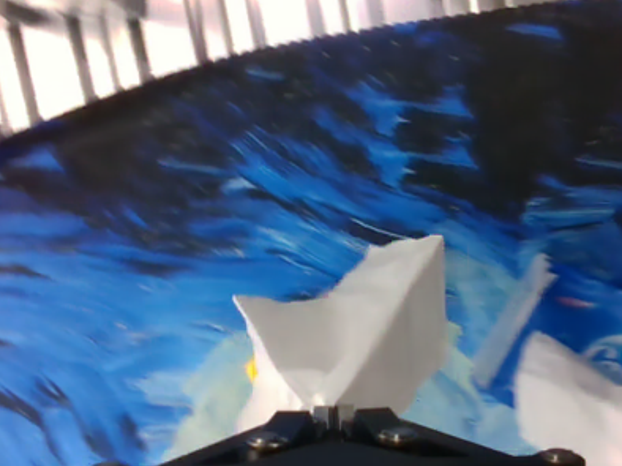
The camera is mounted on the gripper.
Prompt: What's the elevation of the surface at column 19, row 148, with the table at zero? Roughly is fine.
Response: Its height is 0 millimeters.

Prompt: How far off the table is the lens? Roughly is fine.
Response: It's 474 millimeters up.

